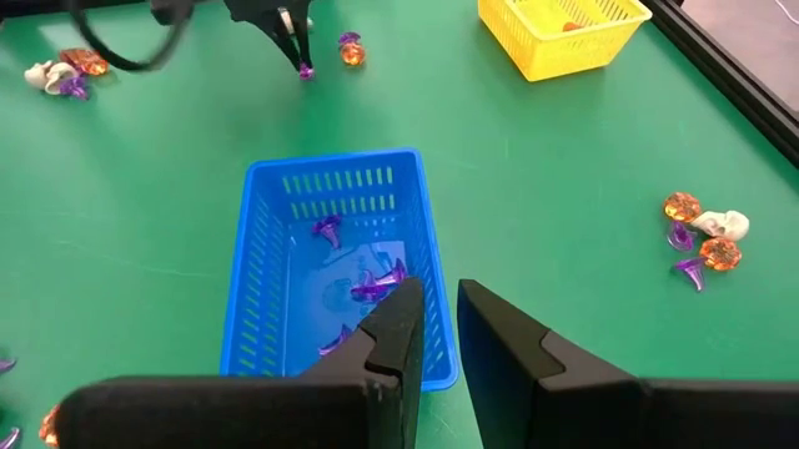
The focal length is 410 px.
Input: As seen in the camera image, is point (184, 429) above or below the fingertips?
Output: Point (184, 429) appears below the fingertips in the camera image.
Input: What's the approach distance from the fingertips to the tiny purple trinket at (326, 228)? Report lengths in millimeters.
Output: Roughly 176 millimeters ahead of the tips.
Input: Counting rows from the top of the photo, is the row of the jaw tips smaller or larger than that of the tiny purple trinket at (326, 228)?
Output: The row number is larger for the jaw tips.
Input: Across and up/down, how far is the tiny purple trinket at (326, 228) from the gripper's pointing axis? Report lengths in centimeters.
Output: The gripper should go 6.6 centimeters to the left and 4.8 centimeters down.
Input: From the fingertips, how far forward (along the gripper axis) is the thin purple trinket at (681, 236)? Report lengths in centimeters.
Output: Roughly 17.6 centimeters ahead of the tips.
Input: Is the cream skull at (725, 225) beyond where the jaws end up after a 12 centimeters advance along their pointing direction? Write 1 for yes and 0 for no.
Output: 1
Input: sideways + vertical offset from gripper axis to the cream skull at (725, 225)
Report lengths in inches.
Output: The in-plane displacement from the gripper axis to the cream skull at (725, 225) amounts to 8.5 inches to the right and 1.7 inches down.
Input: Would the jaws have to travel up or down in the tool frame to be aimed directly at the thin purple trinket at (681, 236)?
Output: For pointing at the thin purple trinket at (681, 236), the required vertical shift in the gripper frame is down.
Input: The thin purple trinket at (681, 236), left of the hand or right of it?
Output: right
